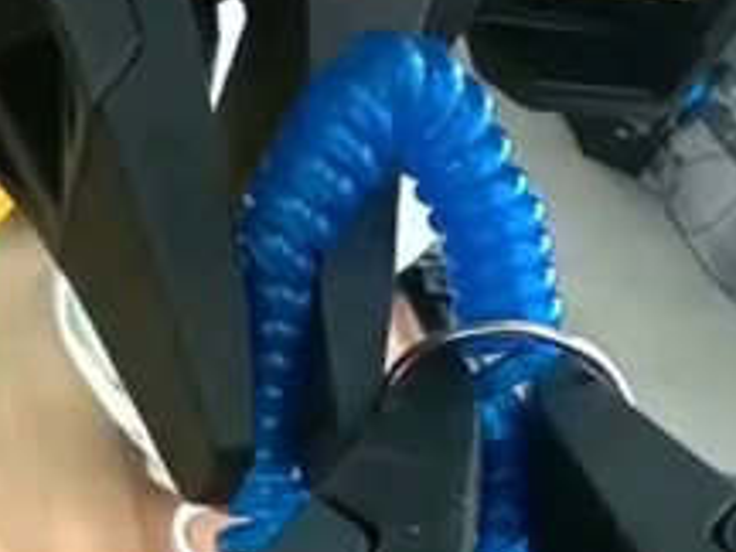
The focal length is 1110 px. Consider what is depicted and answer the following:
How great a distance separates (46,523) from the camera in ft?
1.36

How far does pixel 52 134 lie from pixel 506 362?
0.197ft

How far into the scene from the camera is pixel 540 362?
0.332ft

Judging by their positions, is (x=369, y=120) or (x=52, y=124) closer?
(x=369, y=120)

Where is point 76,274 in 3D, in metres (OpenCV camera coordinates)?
(-0.030, 0.000, 0.117)

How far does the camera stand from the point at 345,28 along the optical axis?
0.403 ft

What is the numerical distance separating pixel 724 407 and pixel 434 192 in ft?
9.54

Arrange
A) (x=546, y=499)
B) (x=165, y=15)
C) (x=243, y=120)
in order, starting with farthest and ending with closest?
(x=243, y=120) → (x=165, y=15) → (x=546, y=499)

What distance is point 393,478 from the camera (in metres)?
0.08

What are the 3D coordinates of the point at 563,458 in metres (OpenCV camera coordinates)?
(0.015, 0.014, 0.085)

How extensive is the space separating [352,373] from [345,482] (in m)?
0.03

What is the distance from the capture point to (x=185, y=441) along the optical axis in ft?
0.34

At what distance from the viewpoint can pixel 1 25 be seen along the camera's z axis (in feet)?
0.43

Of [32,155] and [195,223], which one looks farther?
[32,155]

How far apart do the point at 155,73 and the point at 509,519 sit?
0.05 meters

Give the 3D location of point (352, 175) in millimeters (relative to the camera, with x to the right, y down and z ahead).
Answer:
(-1, -10, 110)

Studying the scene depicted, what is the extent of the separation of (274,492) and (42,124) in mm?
52

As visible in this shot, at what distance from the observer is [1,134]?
13.5 centimetres

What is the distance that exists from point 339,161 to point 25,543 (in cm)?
33.6

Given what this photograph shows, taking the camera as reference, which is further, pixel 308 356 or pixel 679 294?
pixel 679 294

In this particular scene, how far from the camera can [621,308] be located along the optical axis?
9.680 feet

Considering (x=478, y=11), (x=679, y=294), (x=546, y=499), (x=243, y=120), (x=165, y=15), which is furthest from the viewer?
(x=679, y=294)

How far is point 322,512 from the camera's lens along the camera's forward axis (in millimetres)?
74
